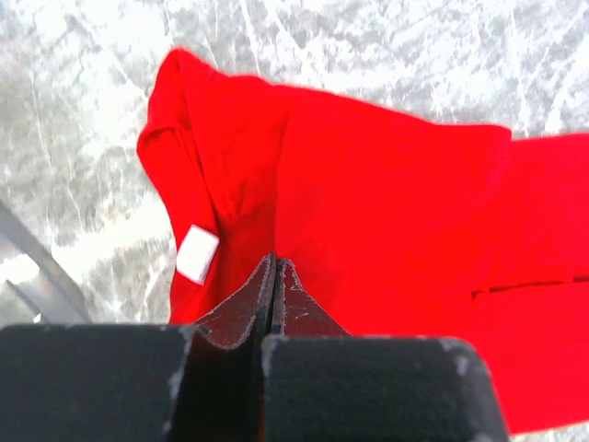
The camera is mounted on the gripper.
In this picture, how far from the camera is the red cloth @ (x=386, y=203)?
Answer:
The depth is 23.4 centimeters.
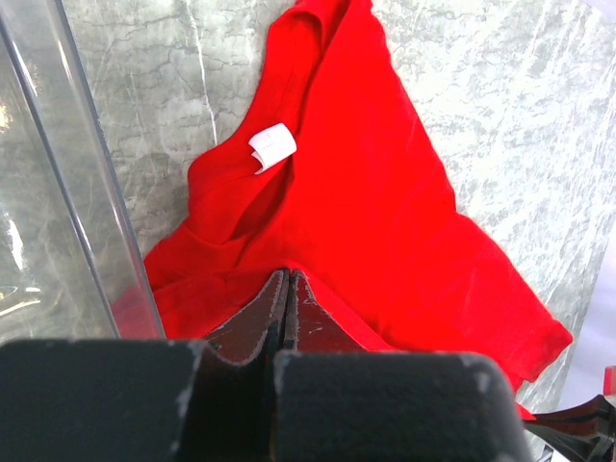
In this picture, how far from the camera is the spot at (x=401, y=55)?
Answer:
The depth is 26.9 centimeters.
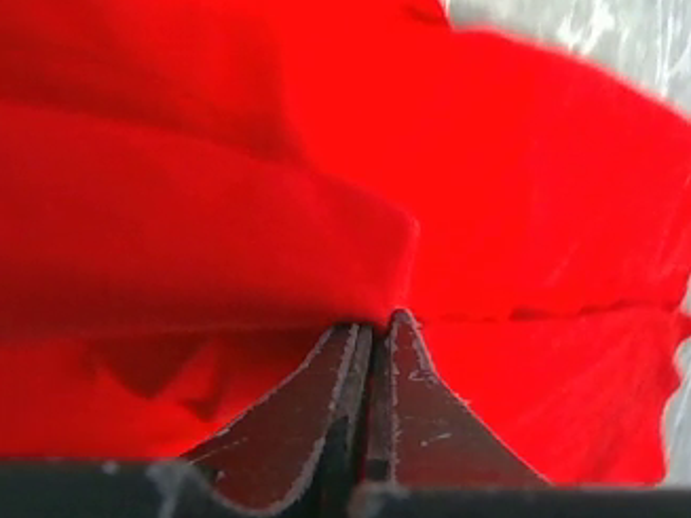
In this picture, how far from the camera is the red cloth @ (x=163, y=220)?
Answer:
The depth is 17.8 centimeters.
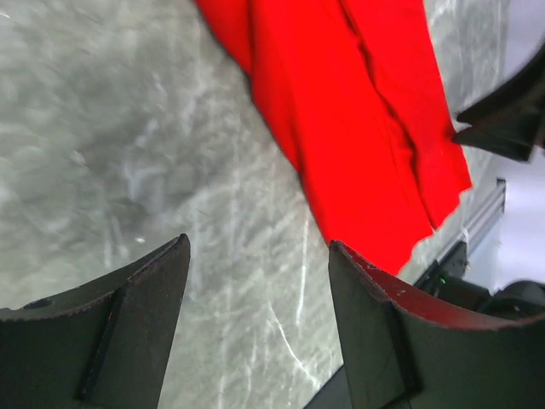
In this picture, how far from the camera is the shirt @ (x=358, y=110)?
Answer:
The depth is 28.2 centimeters.
